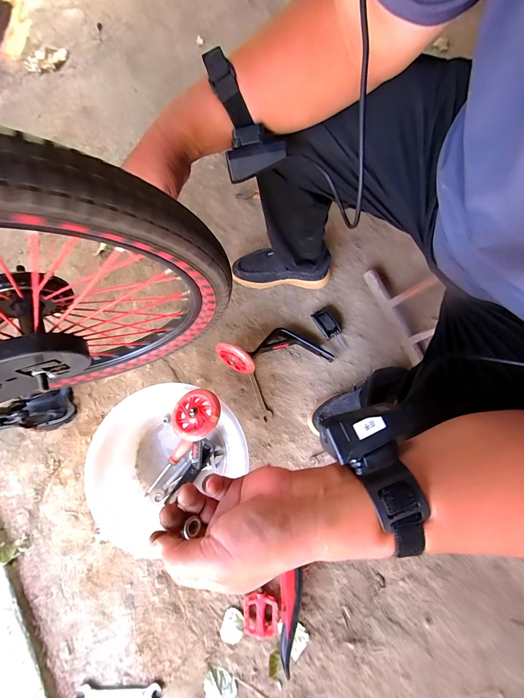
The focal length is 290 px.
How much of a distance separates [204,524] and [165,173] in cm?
35.9

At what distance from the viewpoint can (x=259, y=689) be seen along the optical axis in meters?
0.591

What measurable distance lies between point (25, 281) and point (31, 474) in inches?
24.99

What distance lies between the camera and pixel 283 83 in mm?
289

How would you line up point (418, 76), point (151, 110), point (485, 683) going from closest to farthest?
point (418, 76), point (485, 683), point (151, 110)

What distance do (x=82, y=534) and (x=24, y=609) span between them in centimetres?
17.4

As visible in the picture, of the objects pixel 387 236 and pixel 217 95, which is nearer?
pixel 217 95

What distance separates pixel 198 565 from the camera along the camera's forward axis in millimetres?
195

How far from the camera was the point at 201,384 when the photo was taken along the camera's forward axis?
76.5cm

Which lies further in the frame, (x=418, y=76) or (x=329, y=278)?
(x=329, y=278)

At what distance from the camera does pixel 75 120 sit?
103.2 centimetres

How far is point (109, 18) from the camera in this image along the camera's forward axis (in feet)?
3.583

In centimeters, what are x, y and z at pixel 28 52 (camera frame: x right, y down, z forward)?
(-88.6, -112.4, 114.5)

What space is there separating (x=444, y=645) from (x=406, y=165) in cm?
94.9

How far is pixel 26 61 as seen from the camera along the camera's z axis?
1.122m

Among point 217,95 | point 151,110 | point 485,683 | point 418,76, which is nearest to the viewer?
point 217,95

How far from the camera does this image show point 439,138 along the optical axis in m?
0.358

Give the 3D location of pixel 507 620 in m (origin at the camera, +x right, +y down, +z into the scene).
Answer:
(0.560, 0.621, 0.630)

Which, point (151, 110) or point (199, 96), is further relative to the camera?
point (151, 110)

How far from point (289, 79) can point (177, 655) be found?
39.81 inches

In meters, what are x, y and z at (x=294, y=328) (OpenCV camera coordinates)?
(0.091, -0.052, 0.780)

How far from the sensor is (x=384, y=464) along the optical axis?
0.222 m

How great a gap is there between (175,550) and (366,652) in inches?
27.34
